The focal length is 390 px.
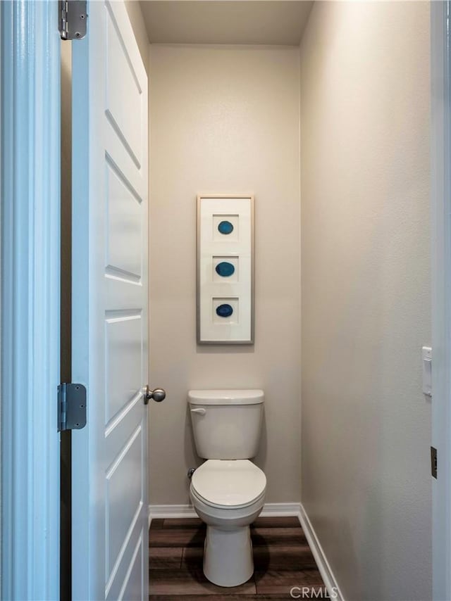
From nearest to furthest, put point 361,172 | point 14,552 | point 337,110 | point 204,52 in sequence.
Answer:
point 14,552
point 361,172
point 337,110
point 204,52

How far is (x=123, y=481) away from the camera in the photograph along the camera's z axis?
1.05m

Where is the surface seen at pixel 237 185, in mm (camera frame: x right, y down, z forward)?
(73, -679, 2273)

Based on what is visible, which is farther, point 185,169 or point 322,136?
point 185,169

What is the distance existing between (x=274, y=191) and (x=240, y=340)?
0.90m

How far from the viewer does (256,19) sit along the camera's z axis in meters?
2.04

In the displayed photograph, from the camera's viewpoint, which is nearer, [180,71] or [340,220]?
[340,220]

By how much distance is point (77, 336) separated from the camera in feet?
2.52

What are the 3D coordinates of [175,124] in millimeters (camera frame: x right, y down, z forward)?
(-290, -1025, 2250)

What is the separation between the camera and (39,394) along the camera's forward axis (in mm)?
685

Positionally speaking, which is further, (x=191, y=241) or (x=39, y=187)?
(x=191, y=241)

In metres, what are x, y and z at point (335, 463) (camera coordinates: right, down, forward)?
(0.46, 0.69, 1.62)

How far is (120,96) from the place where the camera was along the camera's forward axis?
1.04 m

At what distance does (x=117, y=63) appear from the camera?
1.00 metres

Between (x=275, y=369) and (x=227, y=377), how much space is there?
287 millimetres

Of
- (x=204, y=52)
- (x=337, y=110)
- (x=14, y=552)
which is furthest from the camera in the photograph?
(x=204, y=52)

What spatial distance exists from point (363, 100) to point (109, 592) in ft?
5.25

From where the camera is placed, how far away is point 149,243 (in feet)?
7.42

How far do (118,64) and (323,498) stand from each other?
74.1 inches

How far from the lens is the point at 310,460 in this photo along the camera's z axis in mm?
2049

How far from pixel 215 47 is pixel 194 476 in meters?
2.36

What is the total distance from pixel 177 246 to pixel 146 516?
1401 millimetres

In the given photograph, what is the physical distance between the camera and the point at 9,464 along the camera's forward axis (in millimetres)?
670
